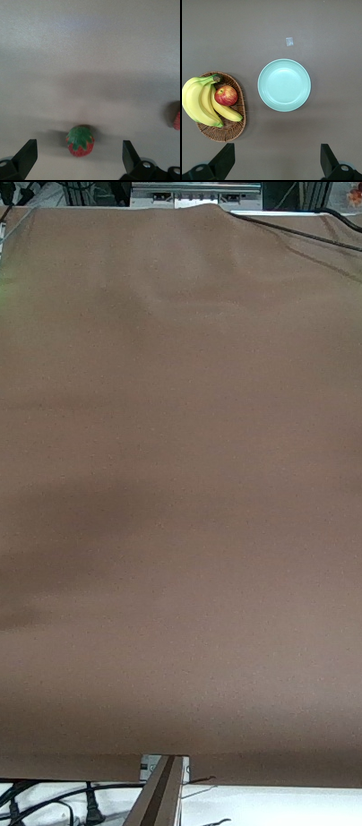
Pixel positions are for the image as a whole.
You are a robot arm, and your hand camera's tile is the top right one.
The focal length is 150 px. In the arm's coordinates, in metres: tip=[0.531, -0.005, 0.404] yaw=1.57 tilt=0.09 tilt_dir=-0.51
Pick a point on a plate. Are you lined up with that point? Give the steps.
Plate: at (283, 84)
Spot straight below the gripper: (289, 89)
Gap right in the picture ≈ -0.022 m
Gap up in the picture ≈ 0.020 m
Picture right, in the arm's axes = (cos(yaw), sin(yaw)) = (cos(1.57), sin(1.57)) = (0.001, 1.000)
Picture up, in the arm's axes = (-sin(yaw), cos(yaw)) = (-1.000, 0.001)
Move = gap right × picture right + gap up × picture up = -0.022 × (0.001, 1.000) + 0.020 × (-1.000, 0.001) = (-0.020, -0.022) m
Target = tip + move = (0.531, -0.005) + (-0.020, -0.022) = (0.511, -0.027) m
Distance to move = √((-0.020)² + (-0.022)²) = 0.030 m
Lined up (within 0.02 m)? 0.030 ≥ 0.02, so no
